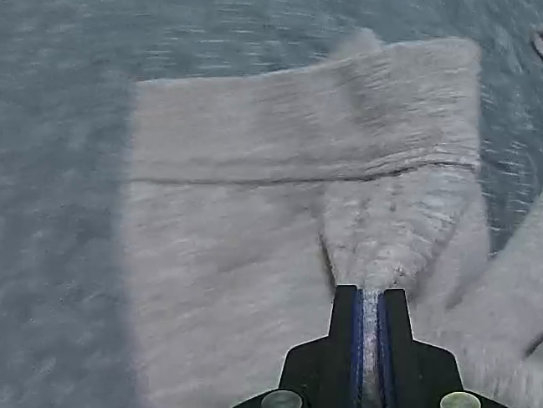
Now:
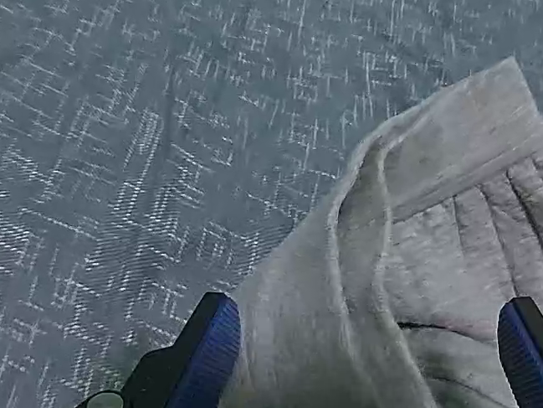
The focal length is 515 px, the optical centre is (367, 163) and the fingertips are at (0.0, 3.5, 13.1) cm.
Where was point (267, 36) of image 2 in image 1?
[170, 46]
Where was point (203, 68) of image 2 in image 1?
[121, 80]
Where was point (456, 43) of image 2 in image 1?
[334, 20]
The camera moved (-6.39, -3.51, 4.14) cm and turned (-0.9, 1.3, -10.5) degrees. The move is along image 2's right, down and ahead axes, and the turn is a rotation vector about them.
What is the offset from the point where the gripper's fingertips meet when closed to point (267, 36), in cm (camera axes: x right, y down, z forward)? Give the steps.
Match in image 1: (170, 46)
Lens distortion: too large to triangulate
Depth ≈ 25.7 cm
Right of the camera ≈ -5.2 cm
Down from the camera ≈ -6.6 cm
From the fingertips = (right, down, depth) − fingertips = (-5.2, -6.6, 25.7) − (0.0, 3.5, 13.1) = (-5.2, -10.1, 12.6) cm
Would closing now pinch that exact spot? no
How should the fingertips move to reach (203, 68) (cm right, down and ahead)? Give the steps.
Match in image 1: (121, 80)
Lens distortion: too large to triangulate
Depth ≈ 23.3 cm
Right of the camera ≈ -7.8 cm
Down from the camera ≈ -4.5 cm
From the fingertips = (right, down, depth) − fingertips = (-7.8, -4.5, 23.3) − (0.0, 3.5, 13.1) = (-7.8, -8.0, 10.2) cm
Would closing now pinch that exact spot? no
